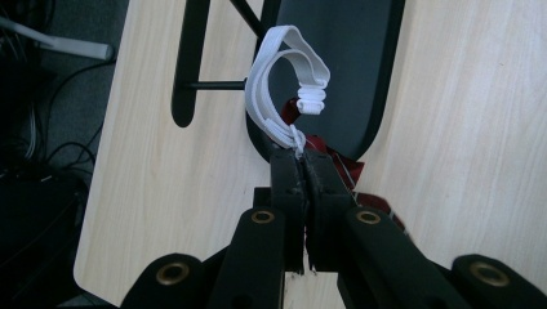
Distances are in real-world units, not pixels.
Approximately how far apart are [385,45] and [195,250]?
35.3cm

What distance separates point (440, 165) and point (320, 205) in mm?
274

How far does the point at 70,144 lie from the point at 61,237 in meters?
0.443

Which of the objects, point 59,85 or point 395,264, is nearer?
point 395,264

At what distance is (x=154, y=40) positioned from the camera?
1.358ft

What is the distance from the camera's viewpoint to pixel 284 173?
0.091 m

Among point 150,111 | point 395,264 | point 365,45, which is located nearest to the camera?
point 395,264

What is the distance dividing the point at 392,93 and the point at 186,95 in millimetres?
236

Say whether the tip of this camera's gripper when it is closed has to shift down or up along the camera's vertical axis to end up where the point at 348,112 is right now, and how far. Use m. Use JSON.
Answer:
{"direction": "up", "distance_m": 0.056}

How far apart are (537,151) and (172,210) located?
0.429 meters

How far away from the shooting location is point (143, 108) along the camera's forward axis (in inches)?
16.38

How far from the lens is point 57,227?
3.823 ft

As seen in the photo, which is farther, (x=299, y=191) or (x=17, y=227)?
(x=17, y=227)

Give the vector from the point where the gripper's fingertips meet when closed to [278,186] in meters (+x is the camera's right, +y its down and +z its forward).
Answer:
(-0.008, 0.002, -0.030)

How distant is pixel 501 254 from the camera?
10.98 inches

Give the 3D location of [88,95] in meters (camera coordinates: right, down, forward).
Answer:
(-0.884, -0.281, 1.326)

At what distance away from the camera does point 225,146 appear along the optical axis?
374 mm

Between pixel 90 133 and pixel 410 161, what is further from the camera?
pixel 90 133

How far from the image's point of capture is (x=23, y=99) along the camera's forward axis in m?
1.341

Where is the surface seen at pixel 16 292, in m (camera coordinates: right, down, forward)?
(-0.952, 0.512, 1.033)

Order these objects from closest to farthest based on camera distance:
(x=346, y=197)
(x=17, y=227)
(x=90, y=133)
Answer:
1. (x=346, y=197)
2. (x=17, y=227)
3. (x=90, y=133)

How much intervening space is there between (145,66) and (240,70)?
158mm

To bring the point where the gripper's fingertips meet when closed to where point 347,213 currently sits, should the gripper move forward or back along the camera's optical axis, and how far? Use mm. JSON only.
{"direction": "back", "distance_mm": 38}

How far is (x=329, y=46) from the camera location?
333 mm

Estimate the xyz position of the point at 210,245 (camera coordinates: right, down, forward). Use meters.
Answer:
(-0.084, 0.122, 0.377)

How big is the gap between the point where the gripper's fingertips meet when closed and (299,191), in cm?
3.3

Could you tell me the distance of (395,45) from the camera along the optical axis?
0.312m
